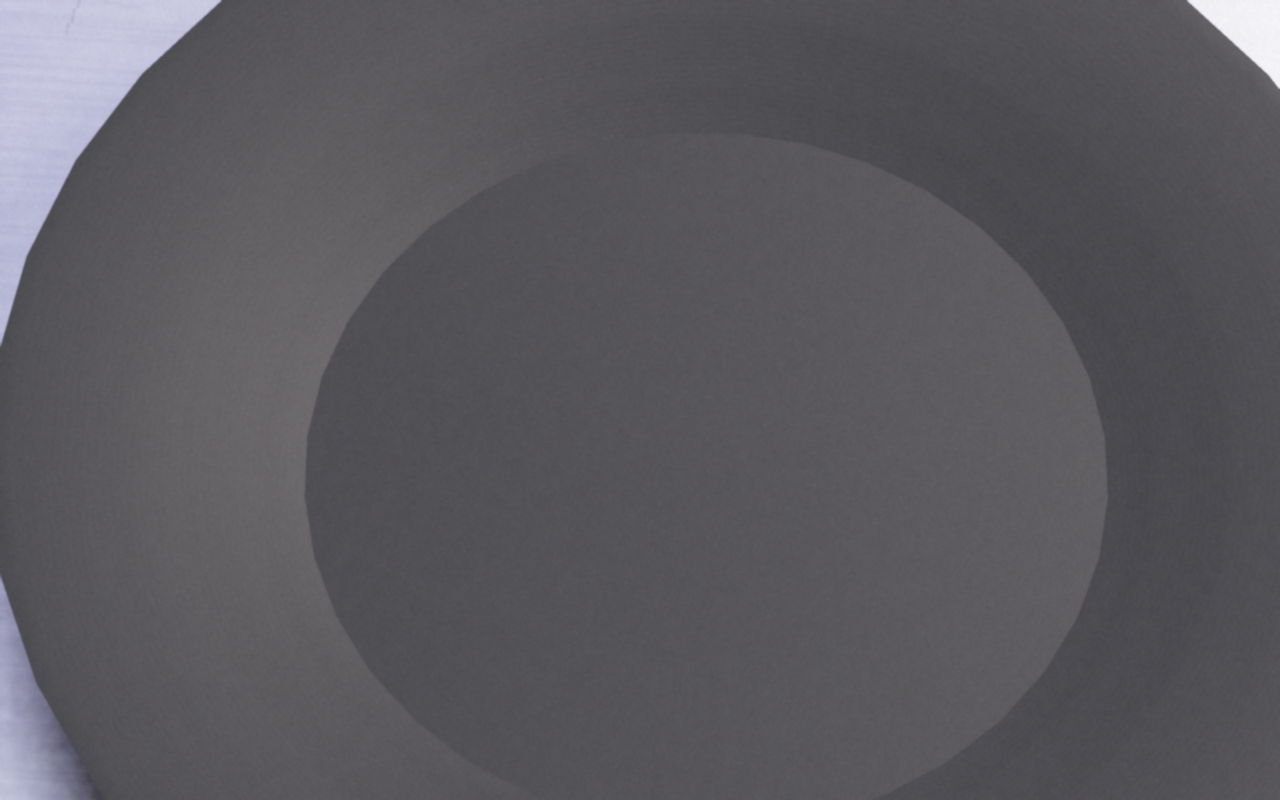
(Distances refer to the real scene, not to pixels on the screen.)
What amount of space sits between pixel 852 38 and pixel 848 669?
4.04 inches

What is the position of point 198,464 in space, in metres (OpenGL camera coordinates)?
(-0.062, -0.009, -0.674)

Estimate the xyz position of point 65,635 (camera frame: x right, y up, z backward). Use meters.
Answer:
(-0.078, -0.032, -0.651)

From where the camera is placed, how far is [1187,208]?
69.2cm

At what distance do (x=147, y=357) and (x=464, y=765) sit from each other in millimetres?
76

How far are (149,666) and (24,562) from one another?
2.3cm

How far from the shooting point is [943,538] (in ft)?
2.212

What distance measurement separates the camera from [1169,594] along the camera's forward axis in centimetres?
66.4

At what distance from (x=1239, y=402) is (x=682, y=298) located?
8.2cm

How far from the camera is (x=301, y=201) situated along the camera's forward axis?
0.696 metres

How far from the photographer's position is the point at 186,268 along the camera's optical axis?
2.254 feet

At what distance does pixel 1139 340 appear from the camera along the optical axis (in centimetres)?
68.7

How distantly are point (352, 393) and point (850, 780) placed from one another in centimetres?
9.4

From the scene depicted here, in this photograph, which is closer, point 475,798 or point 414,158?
point 475,798

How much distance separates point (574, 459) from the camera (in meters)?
0.681

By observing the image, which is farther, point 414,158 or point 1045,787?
point 414,158

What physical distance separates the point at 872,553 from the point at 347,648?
2.95 inches

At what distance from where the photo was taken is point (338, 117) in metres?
0.702

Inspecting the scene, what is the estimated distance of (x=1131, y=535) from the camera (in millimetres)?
672

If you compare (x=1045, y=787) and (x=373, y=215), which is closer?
(x=1045, y=787)

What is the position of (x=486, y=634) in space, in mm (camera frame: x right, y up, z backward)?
(-21, -33, -666)
